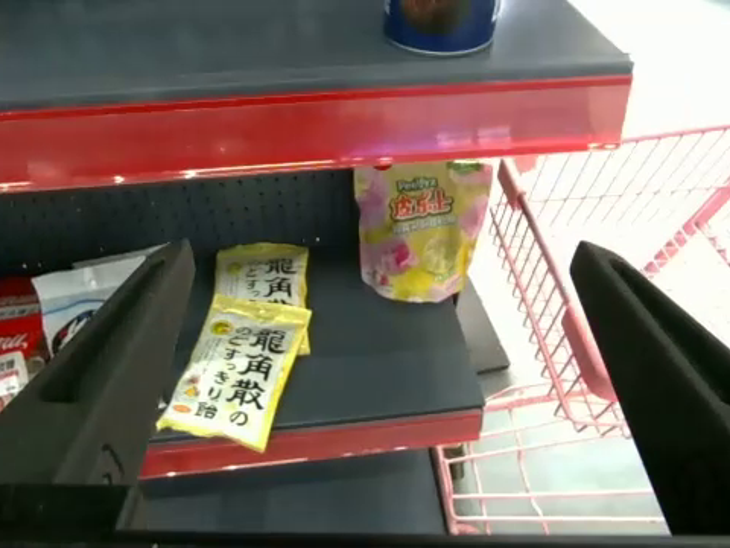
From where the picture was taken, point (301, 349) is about 63.3 cm away.
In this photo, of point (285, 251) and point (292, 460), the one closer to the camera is point (292, 460).
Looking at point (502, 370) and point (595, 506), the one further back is point (502, 370).
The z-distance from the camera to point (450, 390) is 61.3 cm.
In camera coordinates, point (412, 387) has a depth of 61.5 cm.
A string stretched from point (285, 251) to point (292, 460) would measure 29.0 cm.
